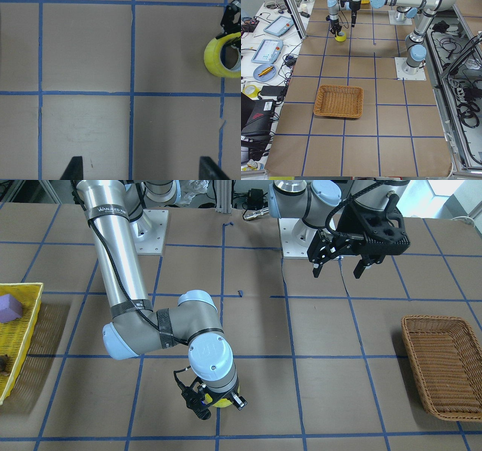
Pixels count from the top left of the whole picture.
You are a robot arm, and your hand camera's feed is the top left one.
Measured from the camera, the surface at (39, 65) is 0.506 meters away.
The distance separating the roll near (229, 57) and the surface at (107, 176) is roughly 0.456 meters.
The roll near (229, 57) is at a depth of 0.501 meters.
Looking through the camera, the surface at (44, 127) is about 0.510 meters away.
